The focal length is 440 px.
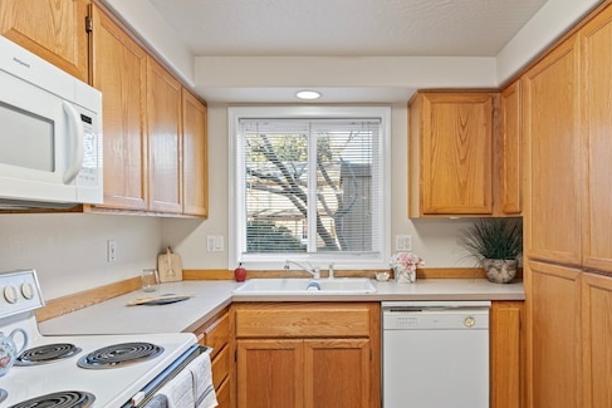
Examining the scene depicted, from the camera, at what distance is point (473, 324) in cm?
234

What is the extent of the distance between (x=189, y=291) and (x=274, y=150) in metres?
1.17

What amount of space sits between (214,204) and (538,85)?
2144 mm

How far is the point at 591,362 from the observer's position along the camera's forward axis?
165cm

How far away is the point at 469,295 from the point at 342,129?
1.44 m

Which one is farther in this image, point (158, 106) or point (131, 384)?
point (158, 106)

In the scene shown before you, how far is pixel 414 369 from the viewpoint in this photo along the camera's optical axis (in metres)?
2.35

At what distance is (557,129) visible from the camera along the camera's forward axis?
1964 mm

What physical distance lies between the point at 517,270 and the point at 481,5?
165 centimetres

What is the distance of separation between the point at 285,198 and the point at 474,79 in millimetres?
1461

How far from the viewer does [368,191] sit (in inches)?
122

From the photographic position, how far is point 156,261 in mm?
2955

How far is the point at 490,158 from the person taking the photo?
2.67 m

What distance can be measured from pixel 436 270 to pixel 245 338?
4.55 ft

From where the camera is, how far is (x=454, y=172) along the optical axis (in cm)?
268

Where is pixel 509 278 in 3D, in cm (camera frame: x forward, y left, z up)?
(265, -128, -47)

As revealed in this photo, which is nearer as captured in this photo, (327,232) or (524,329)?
(524,329)

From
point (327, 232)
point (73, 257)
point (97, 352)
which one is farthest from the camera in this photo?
point (327, 232)

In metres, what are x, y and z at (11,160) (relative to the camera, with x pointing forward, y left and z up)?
(1.12, 0.71, 0.10)

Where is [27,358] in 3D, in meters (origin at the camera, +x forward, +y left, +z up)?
(1.35, 0.83, -0.47)

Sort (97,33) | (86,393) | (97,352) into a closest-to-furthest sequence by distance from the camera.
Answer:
(86,393)
(97,352)
(97,33)

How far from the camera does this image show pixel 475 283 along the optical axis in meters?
2.73

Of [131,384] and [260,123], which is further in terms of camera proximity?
[260,123]
